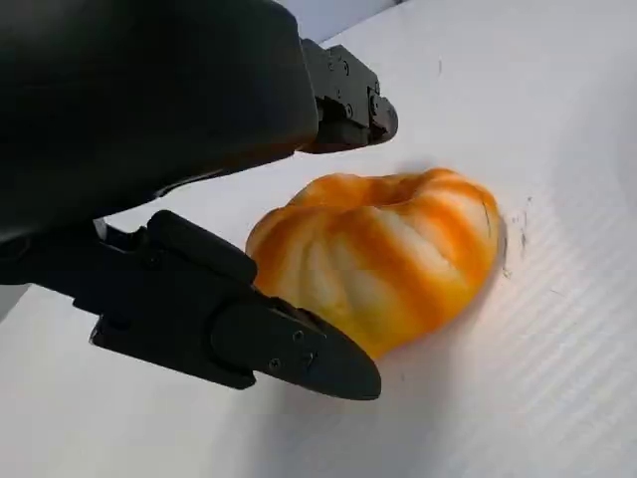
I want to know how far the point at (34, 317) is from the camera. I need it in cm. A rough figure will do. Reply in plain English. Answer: About 39 centimetres.
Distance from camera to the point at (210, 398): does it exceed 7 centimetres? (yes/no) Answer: yes
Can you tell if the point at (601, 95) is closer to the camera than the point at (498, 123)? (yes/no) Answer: yes
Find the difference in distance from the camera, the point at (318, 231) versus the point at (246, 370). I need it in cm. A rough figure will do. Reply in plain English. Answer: Something like 4 centimetres.
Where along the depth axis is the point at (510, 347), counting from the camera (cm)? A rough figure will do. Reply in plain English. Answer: That's 12 centimetres.
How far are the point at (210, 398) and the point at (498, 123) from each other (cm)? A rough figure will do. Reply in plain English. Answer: 18 centimetres or so.
